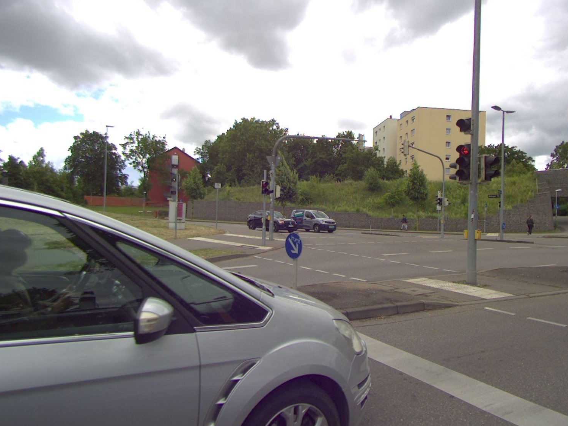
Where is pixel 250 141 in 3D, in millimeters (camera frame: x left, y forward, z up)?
(6552, 71861, 13105)

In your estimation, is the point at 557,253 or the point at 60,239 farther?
the point at 557,253

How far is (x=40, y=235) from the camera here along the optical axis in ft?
4.80

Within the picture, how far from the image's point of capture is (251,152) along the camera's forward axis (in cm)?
6934

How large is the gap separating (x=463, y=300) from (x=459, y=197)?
41.0 metres

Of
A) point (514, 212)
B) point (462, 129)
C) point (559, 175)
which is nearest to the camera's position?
point (462, 129)

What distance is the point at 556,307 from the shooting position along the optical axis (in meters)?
6.49

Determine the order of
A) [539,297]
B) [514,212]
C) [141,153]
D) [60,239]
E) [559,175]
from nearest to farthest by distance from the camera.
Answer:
[60,239] → [539,297] → [514,212] → [559,175] → [141,153]

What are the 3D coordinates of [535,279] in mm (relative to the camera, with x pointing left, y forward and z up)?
(-6068, 9087, -1540)

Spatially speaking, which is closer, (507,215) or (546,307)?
(546,307)

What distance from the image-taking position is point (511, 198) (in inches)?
1599

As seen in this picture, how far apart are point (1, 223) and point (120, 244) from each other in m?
0.42

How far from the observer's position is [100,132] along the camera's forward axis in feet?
254

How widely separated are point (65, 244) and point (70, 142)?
286 feet

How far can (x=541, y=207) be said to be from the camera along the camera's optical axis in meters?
38.3

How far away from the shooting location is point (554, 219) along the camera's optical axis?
4405 cm

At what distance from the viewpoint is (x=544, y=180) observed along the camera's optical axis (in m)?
43.4

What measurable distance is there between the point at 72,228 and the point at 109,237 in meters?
0.14

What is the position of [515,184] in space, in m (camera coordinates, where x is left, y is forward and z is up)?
(-26.17, 42.76, 3.06)

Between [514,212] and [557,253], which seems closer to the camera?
[557,253]

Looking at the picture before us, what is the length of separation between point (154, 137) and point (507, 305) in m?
73.5

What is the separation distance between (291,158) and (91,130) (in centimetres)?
4135

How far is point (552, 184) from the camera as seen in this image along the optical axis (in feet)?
141
